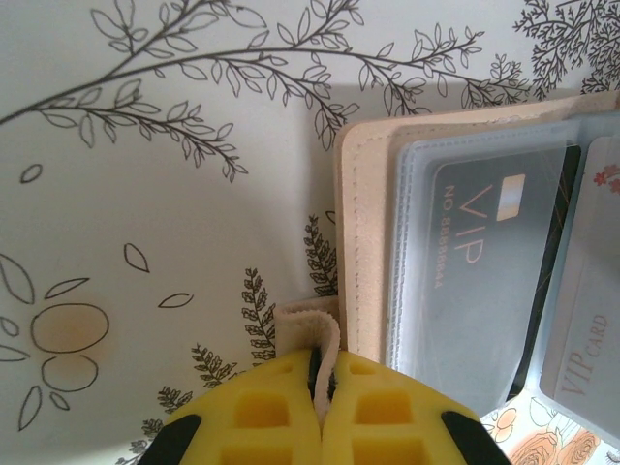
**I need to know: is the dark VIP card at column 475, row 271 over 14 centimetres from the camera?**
No.

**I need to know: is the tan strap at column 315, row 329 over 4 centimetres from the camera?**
Yes.

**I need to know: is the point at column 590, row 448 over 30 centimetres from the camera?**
No.

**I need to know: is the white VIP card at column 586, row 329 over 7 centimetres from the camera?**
Yes.

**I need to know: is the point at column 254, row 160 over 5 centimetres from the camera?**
Yes.

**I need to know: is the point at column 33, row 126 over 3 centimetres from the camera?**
Yes.

